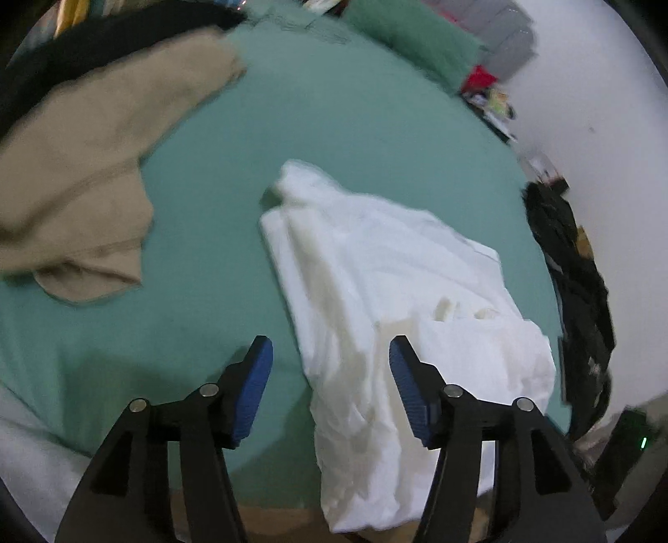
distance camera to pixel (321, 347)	15 centimetres.
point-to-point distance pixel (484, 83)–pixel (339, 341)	146 centimetres.
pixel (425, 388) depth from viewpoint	8 centimetres.
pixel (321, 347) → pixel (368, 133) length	26 centimetres.
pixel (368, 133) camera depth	29 centimetres.
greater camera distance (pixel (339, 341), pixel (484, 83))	Pixel (484, 83).
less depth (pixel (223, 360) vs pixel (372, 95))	Pixel (223, 360).
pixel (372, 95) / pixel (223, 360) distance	44 centimetres.
